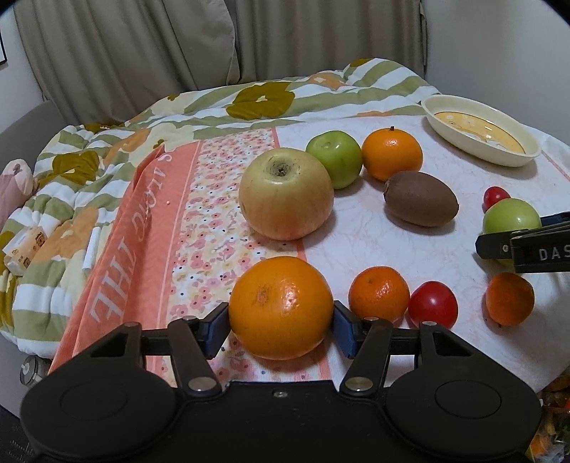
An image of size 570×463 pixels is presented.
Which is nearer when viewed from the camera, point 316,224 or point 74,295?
point 316,224

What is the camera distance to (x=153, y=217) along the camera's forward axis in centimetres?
25.6

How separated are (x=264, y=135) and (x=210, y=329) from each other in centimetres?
30.2

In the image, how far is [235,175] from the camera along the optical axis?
0.283m

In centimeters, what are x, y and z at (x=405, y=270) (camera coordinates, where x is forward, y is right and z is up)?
(17.7, 9.0, -1.6)

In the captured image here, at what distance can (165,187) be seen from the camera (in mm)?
290

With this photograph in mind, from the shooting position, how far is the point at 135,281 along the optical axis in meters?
0.190

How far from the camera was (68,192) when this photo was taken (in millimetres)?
668

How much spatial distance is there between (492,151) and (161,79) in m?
1.368

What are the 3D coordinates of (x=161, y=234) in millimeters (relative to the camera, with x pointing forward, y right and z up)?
(236, -114, 13)

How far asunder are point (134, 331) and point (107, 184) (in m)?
0.834

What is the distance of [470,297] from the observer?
0.498ft

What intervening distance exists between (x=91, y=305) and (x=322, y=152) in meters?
0.212

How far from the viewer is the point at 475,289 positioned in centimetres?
15.5

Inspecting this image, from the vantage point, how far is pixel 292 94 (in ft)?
2.664

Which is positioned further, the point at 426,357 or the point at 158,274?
the point at 158,274

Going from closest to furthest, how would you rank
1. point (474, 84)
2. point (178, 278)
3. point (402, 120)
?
point (178, 278) < point (402, 120) < point (474, 84)

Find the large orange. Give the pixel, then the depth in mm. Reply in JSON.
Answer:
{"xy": [281, 306], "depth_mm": 123}
